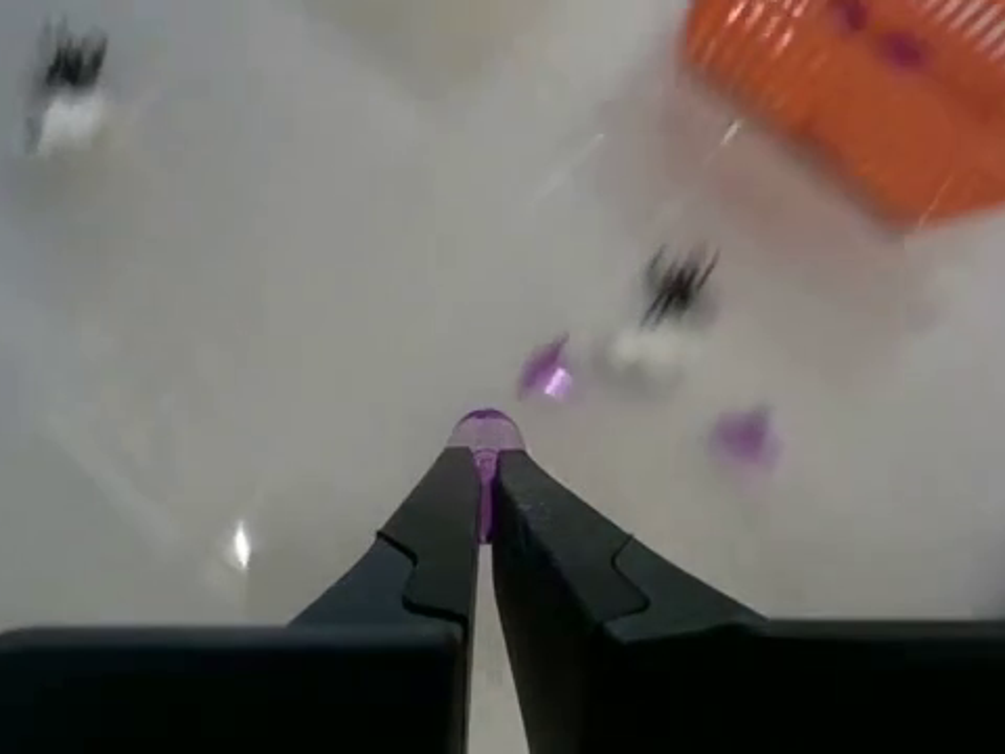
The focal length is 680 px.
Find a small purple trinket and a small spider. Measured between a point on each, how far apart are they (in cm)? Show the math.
Small purple trinket: pixel (744, 440), depth ≈ 25.2 cm
Small spider: pixel (679, 279), depth ≈ 26.4 cm
Offset in the image plane ≈ 6.5 cm
Depth offset = 26.4 - 25.2 = 1.2 cm
Straight-line distance = sqrt(offset in the image plane^2 + depth offset^2) = sqrt(6.5^2 + 1.2^2) = 6.6 cm
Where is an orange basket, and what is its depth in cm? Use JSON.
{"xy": [903, 97], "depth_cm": 23.1}
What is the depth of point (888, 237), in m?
0.276
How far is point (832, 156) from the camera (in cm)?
27.1
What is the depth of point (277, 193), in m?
0.259
